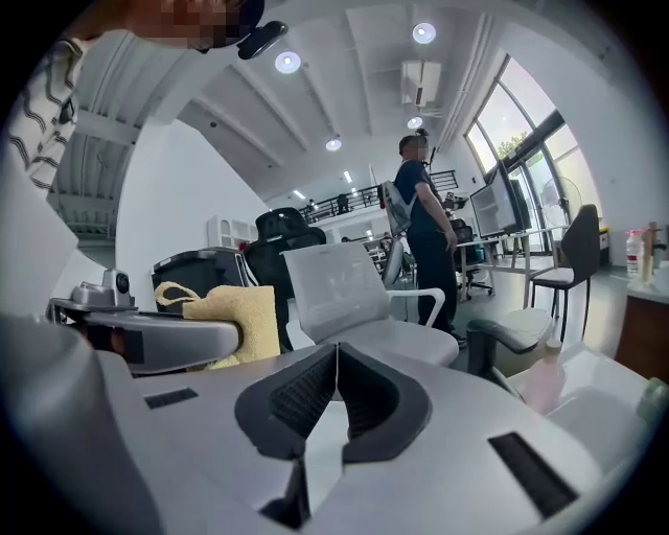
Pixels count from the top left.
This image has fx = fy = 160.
* **the point at [419, 205] compared to the point at [323, 163], nearer:** the point at [419, 205]
* **the point at [479, 269] depth estimate:** 1.56m
* **est. distance the point at [419, 205] to the point at [444, 351]:** 0.89m
* **est. distance the point at [270, 157] to the point at [323, 163]:** 2.02m
* **the point at [444, 351] distance to camera:** 0.42m
* **which farther the point at [300, 234] vs the point at [270, 157]:** the point at [270, 157]
